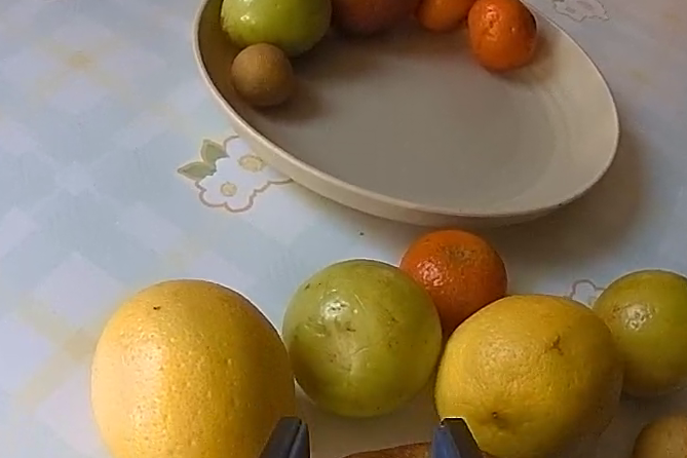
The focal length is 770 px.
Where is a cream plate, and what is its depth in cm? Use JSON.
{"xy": [486, 165], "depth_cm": 33.5}
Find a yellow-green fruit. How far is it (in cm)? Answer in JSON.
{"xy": [655, 330], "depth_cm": 24.7}
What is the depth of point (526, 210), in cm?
28.4
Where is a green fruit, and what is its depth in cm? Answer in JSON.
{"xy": [363, 337], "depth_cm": 21.6}
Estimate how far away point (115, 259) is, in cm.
26.3
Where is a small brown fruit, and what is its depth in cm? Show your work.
Pixel: (262, 73)
Edges: (251, 45), (273, 106)
Apparent span = sqrt((273 - 251)**2 + (106 - 45)**2) = 65 px
Real span ~ 2.8 cm
Depth = focal length * real span / apparent span = 770 * 2.8 / 65 = 33.2 cm
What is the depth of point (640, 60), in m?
0.446
